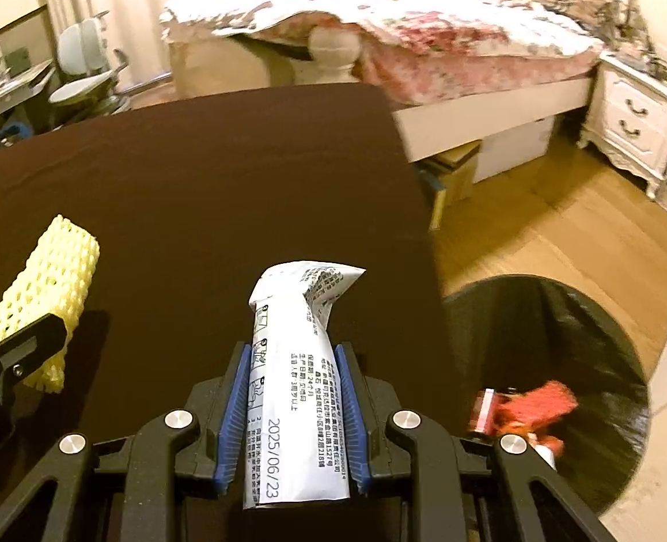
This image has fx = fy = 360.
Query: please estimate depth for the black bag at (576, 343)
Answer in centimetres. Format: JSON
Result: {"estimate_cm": 31.1}
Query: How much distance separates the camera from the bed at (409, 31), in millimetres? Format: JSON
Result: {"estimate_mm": 597}
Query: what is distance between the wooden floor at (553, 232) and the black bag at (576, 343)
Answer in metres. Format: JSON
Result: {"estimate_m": 0.923}
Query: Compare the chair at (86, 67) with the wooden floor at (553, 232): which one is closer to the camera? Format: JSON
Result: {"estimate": "wooden floor"}
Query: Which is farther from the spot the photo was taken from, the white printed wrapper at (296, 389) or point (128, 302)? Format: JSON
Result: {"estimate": "point (128, 302)"}
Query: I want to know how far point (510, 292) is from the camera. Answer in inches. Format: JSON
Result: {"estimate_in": 13.7}
